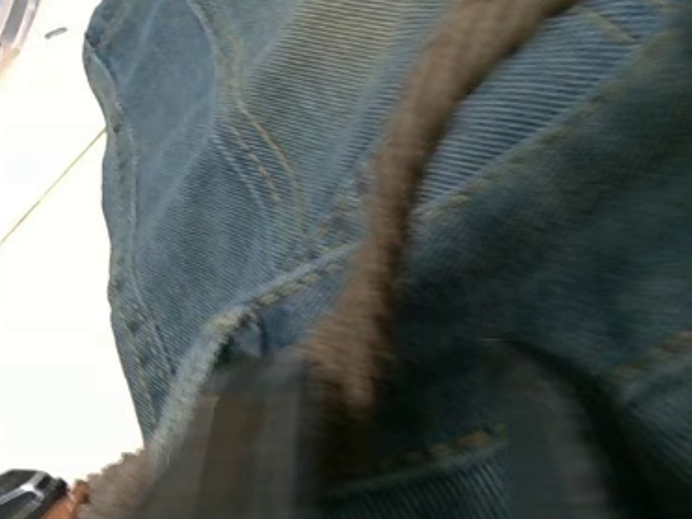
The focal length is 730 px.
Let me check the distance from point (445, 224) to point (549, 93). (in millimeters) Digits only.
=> 24
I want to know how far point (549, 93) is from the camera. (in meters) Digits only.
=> 0.107
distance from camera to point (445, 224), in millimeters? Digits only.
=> 114
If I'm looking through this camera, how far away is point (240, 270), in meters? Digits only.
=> 0.183
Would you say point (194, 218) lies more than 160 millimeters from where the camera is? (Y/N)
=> Y
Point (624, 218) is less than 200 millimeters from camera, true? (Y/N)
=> Y
